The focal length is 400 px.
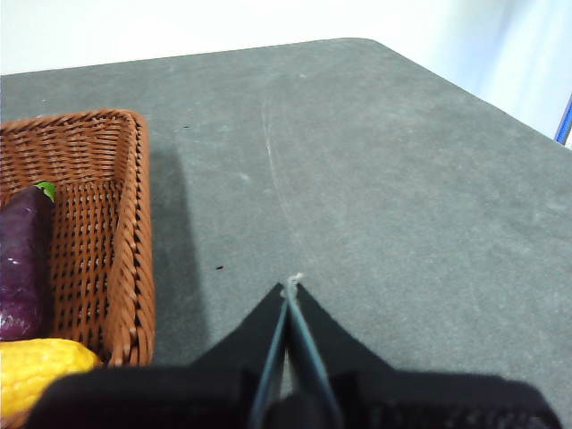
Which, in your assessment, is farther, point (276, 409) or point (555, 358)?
point (555, 358)

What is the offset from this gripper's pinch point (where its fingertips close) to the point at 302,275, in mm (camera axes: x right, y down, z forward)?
(6, 15, 166)

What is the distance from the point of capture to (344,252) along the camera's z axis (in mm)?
309

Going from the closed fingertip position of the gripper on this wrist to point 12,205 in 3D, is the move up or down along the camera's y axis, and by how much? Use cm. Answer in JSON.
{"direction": "up", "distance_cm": 3.5}

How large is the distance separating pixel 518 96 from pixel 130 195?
3.403ft

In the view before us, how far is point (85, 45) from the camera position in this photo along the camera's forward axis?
639 millimetres

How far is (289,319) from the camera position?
0.112 meters

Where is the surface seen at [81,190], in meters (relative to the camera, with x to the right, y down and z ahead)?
(-0.185, -0.020, 0.354)

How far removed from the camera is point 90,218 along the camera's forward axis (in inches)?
12.81

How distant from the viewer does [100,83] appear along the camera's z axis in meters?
0.591

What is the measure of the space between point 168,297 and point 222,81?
1.342 ft

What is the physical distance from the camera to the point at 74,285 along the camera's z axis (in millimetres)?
270

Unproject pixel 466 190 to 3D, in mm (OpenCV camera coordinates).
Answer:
(159, -21, 372)

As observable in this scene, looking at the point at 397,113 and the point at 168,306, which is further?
the point at 397,113

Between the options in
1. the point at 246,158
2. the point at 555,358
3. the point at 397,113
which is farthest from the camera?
the point at 397,113

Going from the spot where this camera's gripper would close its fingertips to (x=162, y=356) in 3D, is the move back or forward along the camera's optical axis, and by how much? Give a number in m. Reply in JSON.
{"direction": "forward", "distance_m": 0.115}

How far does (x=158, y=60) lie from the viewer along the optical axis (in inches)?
26.69

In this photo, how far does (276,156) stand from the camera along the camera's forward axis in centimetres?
42.4

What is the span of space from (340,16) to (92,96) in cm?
46.2

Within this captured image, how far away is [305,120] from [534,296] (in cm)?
31.5

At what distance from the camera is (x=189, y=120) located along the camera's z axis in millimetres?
494

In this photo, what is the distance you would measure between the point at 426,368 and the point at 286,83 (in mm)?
463

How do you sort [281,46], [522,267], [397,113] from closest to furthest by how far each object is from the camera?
[522,267], [397,113], [281,46]

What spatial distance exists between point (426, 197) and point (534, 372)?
0.563 ft

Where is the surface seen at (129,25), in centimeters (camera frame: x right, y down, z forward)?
(-26.0, -29.8, 64.2)

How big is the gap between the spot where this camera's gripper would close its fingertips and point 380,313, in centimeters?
15.5

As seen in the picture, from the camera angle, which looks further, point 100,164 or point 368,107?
point 368,107
